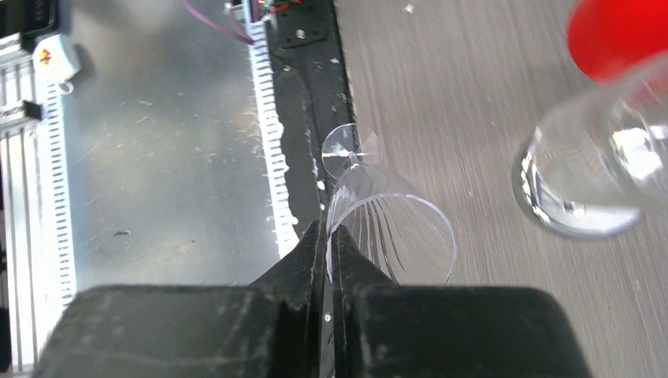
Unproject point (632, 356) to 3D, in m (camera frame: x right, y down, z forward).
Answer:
(0.342, 0.191, 0.389)

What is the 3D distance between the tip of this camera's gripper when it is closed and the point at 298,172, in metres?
0.333

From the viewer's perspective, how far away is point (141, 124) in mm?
528

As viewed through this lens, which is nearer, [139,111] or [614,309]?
[614,309]

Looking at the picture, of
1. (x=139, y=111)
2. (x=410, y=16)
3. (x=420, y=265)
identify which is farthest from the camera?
(x=139, y=111)

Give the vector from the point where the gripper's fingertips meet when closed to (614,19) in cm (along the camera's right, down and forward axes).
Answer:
(19.4, -13.4, 8.2)

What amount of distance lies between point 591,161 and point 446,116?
0.302 m

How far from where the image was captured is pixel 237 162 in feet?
1.620

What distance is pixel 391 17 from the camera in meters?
0.475

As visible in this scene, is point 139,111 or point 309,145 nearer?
point 309,145

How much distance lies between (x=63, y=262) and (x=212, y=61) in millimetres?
394

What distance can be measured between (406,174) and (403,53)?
0.552 ft

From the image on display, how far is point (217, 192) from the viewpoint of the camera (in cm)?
49.5

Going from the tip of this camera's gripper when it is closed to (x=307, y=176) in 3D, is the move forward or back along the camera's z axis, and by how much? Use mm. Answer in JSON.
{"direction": "forward", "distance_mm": 324}

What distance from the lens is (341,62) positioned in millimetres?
485

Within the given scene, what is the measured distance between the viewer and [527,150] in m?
0.419

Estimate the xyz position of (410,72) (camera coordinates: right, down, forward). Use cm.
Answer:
(10.1, -16.0, 46.3)

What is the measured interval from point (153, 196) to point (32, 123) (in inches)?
10.39

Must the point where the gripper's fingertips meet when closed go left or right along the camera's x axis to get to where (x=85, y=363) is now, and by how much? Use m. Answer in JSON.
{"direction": "left", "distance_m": 0.019}

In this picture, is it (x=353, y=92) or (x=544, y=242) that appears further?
(x=353, y=92)

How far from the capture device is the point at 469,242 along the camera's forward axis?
16.96 inches

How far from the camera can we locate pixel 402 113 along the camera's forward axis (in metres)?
0.460

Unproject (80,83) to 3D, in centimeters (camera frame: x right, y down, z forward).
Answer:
(-42.1, -17.7, 55.6)

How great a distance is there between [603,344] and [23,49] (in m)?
0.938

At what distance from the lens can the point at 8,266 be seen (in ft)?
1.807

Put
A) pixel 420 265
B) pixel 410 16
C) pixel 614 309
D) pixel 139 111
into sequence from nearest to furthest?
1. pixel 420 265
2. pixel 614 309
3. pixel 410 16
4. pixel 139 111

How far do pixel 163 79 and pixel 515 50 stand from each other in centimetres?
51.2
